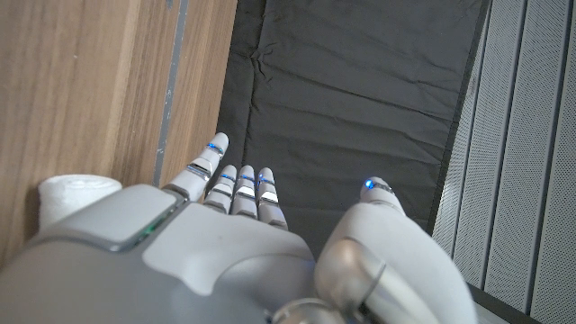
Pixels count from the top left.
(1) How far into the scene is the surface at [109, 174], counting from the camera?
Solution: 15.7 cm
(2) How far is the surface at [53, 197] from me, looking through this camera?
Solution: 10.3 cm
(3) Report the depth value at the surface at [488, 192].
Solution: 121.1 cm
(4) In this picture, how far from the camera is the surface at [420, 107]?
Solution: 72.1 cm
